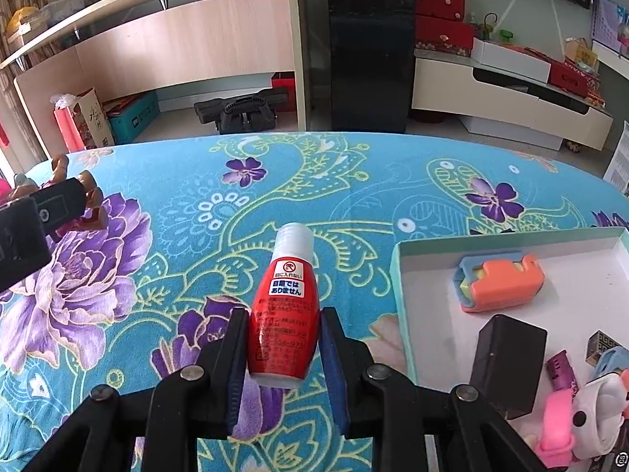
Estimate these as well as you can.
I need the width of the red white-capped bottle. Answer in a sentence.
It's about 1.0 inches across.

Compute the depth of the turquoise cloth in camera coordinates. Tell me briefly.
Looks like 10.0 inches.

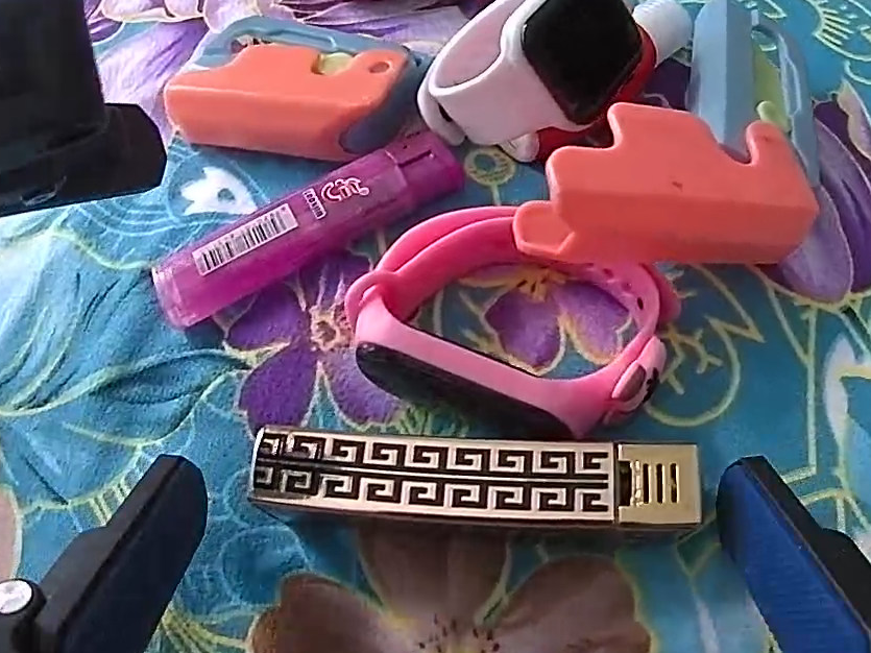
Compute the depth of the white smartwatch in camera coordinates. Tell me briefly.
Looks like 5.5 inches.

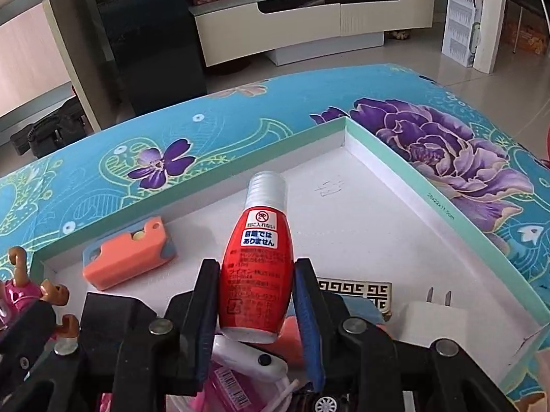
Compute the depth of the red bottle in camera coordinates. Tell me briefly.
Looks like 4.3 inches.

